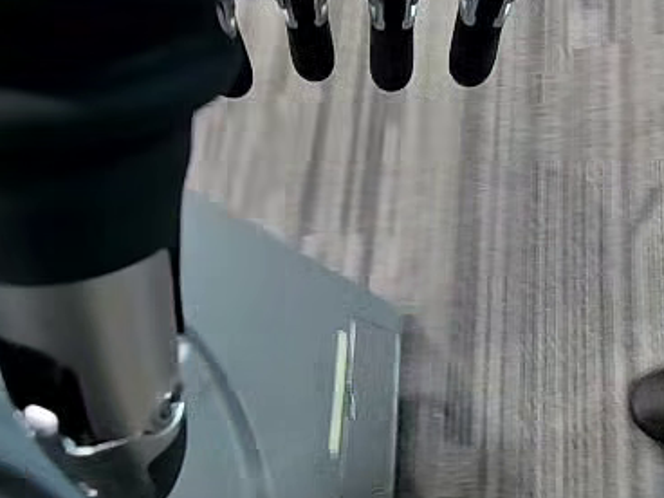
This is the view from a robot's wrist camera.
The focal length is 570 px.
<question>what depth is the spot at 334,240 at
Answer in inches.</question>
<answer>That's 28.8 inches.</answer>
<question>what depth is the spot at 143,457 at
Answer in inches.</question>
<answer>That's 3.0 inches.</answer>
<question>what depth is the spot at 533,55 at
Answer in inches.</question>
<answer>That's 27.2 inches.</answer>
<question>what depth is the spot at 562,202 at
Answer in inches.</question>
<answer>That's 24.0 inches.</answer>
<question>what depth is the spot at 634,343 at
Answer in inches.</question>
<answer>That's 21.0 inches.</answer>
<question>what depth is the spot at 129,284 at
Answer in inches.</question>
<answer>That's 2.5 inches.</answer>
